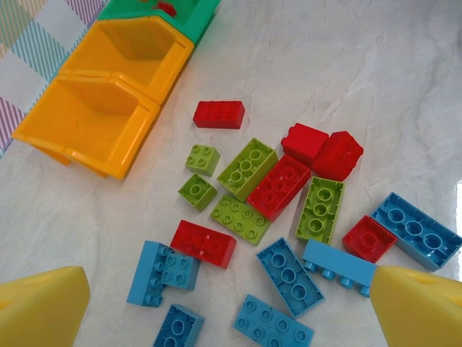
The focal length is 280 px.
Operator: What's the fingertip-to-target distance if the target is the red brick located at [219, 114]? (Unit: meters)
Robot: It's 0.299m.
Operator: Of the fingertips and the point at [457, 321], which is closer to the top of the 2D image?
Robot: The fingertips are nearer the top of the 2D image than the point at [457, 321].
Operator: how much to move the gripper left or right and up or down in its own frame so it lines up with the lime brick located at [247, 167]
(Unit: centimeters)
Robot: It's 2.2cm to the right and 5.8cm down.
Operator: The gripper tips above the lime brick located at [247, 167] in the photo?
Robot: No.
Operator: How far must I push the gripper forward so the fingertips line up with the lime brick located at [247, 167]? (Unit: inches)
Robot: 8.6in or so.
